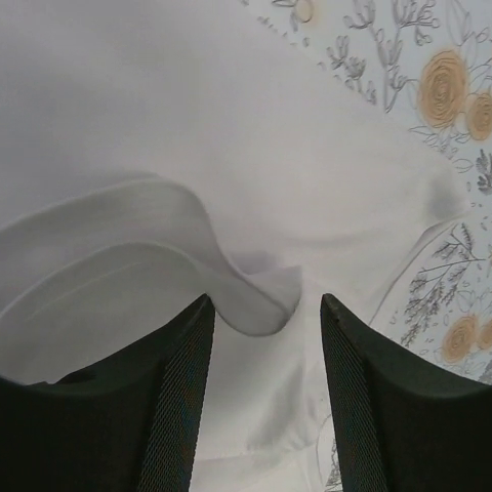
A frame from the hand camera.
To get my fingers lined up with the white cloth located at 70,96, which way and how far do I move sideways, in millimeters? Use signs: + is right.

-64

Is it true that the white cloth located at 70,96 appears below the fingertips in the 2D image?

no

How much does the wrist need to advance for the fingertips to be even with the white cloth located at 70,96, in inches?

1.6

